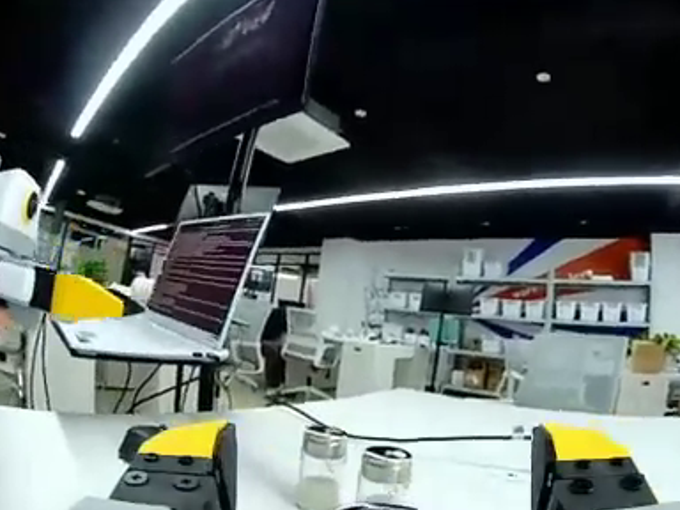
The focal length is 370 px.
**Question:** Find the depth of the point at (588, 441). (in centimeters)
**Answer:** 7.7 centimeters

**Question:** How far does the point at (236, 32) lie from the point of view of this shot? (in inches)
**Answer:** 26.8 inches

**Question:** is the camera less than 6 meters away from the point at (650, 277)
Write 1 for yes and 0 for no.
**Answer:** 1

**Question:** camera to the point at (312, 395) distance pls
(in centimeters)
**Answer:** 369.3 centimeters

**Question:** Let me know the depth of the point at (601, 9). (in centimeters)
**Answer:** 147.9 centimeters

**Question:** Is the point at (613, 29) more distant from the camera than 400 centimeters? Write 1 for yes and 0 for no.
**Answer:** 0

